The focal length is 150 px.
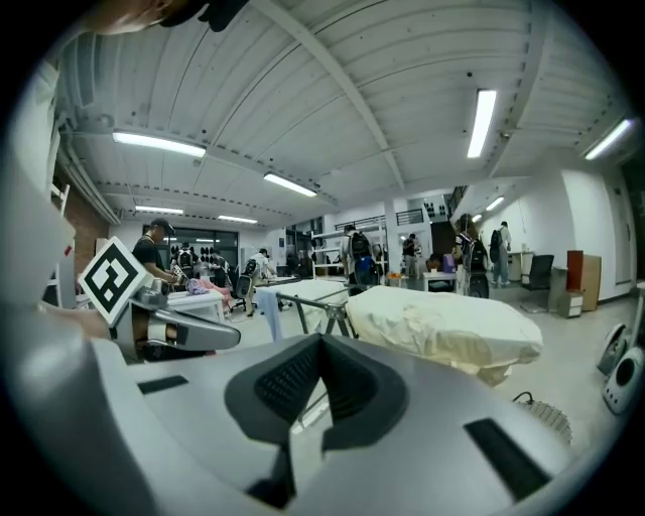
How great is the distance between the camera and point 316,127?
170.6 cm

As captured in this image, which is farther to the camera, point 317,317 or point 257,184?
point 257,184

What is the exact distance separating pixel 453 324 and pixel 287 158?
3.013 meters

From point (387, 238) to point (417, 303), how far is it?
128.43 inches

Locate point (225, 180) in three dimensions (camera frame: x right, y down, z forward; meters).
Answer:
(-2.162, -1.700, 2.715)

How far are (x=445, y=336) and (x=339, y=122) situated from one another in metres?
2.424

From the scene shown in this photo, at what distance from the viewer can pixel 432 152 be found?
2036 millimetres

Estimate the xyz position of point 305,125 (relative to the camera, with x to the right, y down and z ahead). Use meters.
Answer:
(-0.266, -1.819, 1.656)

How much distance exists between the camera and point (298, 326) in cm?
243.0

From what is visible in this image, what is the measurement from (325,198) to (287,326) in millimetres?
3250

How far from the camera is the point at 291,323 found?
2574 millimetres

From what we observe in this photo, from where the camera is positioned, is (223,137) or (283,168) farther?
(283,168)

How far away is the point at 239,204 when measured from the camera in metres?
3.986

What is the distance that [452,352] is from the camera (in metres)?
0.302

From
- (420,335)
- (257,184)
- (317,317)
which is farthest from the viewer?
(257,184)

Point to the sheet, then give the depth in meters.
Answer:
(444, 323), 0.340 meters

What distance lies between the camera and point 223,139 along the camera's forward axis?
1.633 metres

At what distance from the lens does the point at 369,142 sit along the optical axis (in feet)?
6.565
